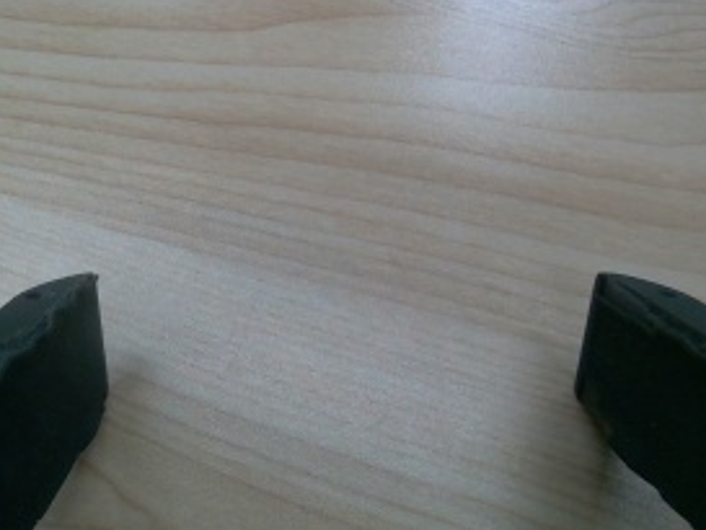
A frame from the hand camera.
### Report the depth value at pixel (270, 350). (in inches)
4.1

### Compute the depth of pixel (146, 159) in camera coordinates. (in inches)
4.8

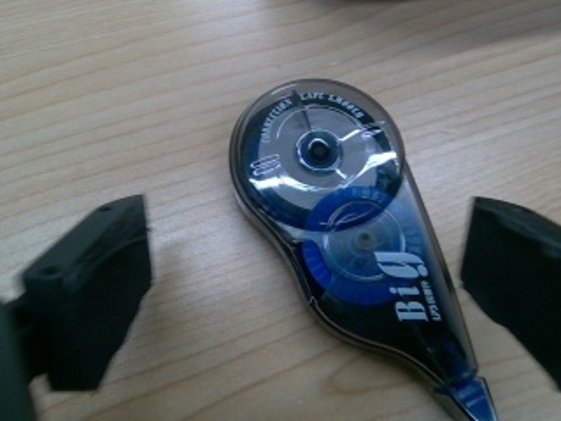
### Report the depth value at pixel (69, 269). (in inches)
2.4

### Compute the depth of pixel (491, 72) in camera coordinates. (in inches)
5.4

